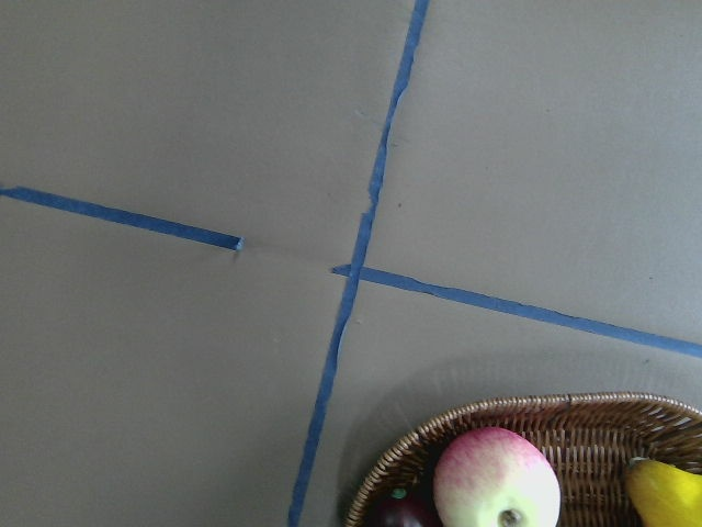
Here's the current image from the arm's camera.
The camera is fifteen inches above the work surface.
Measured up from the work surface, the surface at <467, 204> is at zero inches.
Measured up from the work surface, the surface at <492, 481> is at three inches.
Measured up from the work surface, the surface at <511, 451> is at two inches.
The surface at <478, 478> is three inches above the work surface.
